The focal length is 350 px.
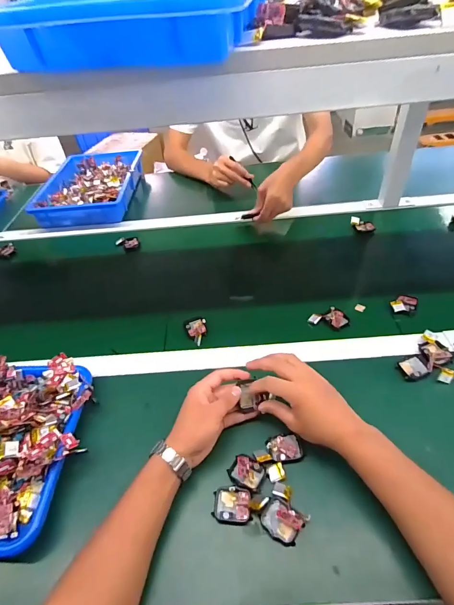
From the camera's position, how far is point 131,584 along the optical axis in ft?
1.176

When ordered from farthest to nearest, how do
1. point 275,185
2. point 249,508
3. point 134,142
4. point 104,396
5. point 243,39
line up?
1. point 134,142
2. point 275,185
3. point 104,396
4. point 249,508
5. point 243,39

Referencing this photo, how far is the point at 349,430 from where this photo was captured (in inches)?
15.48

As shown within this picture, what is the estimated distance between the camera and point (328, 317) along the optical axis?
609 millimetres

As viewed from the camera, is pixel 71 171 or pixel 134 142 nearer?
pixel 71 171

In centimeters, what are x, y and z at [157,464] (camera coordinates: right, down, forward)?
(-8.2, 19.1, 40.7)

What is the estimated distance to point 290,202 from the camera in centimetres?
77.2

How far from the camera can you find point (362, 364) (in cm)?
55.2

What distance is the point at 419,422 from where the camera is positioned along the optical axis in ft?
1.600

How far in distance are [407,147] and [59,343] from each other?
0.823 meters

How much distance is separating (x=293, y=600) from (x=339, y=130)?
2.805m

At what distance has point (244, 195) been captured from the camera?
1.030 m

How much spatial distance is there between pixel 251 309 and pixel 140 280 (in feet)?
1.030

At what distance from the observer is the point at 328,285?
85.5 cm

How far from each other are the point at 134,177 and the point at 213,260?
372mm

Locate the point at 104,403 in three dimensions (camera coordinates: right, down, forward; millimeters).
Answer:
(-188, 156, 534)

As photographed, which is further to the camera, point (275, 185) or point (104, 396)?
point (275, 185)

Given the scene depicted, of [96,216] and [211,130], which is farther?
[211,130]

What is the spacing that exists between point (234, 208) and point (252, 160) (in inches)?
9.23

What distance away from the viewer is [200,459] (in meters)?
0.435

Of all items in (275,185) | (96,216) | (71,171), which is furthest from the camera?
(71,171)

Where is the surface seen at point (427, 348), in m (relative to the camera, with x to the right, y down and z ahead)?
(0.313, 0.072, 0.540)

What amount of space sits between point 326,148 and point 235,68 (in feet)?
2.077
